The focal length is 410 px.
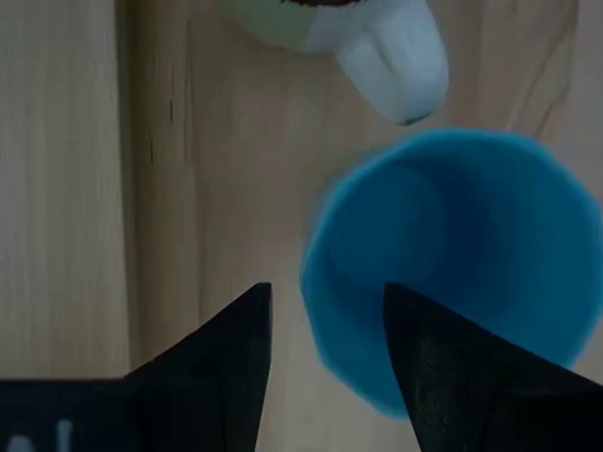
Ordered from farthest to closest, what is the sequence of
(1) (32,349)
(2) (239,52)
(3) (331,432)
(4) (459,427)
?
(3) (331,432) > (2) (239,52) > (1) (32,349) > (4) (459,427)

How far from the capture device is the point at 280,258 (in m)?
0.209

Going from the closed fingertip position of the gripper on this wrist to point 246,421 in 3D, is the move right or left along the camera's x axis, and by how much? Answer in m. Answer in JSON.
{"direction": "left", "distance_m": 0.019}

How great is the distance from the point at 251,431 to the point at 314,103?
0.152 meters

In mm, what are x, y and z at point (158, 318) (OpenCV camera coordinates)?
(-75, 48, 211)

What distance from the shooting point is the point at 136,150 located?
19.4cm

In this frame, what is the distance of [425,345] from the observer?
7.9 cm

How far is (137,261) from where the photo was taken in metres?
0.203

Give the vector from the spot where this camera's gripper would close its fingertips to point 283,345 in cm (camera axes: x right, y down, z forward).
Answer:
(-1.9, 4.5, 10.9)

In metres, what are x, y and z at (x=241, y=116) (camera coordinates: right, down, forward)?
(-0.029, -0.052, 0.194)

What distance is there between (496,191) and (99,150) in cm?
14.4

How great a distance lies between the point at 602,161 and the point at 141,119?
0.758 ft

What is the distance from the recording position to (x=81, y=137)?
148mm

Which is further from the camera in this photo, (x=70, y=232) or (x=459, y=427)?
(x=70, y=232)

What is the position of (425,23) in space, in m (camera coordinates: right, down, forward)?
(0.033, -0.055, 0.110)

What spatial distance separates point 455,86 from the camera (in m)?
0.197

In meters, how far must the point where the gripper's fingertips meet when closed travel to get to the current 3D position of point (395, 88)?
0.065

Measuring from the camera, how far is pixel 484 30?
192mm

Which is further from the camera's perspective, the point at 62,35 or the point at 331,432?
the point at 331,432

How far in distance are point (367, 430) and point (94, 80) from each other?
0.727ft

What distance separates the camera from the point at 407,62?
114 mm

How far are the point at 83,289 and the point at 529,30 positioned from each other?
0.755 ft

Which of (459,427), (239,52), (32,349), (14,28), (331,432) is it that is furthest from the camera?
(331,432)

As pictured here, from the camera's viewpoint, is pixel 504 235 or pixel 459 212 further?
pixel 459 212

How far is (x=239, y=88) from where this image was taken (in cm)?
19.2

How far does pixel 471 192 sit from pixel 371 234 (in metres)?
0.049

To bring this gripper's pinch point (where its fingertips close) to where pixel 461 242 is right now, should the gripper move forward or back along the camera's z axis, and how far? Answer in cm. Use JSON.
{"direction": "forward", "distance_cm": 6.1}
